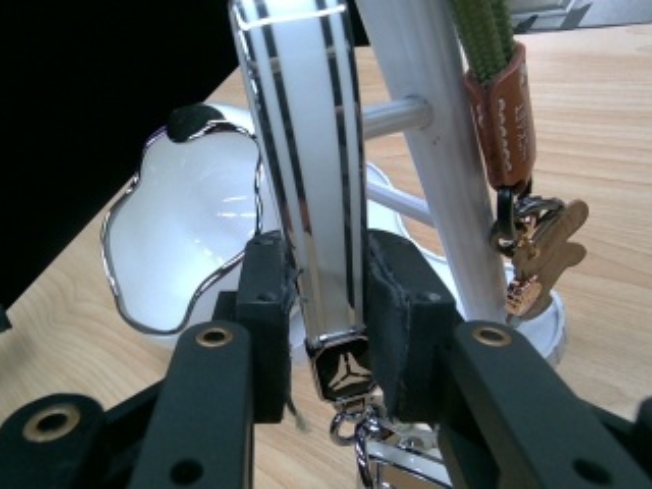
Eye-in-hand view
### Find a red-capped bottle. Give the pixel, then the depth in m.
no red-capped bottle in view

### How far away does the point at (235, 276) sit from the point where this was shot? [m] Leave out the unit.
0.184

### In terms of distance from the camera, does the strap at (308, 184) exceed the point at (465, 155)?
no

